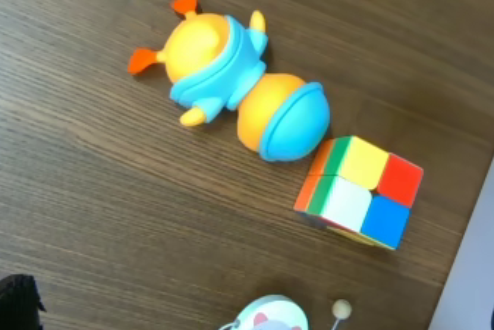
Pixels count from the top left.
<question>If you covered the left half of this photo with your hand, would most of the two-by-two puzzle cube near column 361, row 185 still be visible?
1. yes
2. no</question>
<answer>1</answer>
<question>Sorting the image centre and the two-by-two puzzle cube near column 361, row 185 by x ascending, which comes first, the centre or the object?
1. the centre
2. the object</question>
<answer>1</answer>
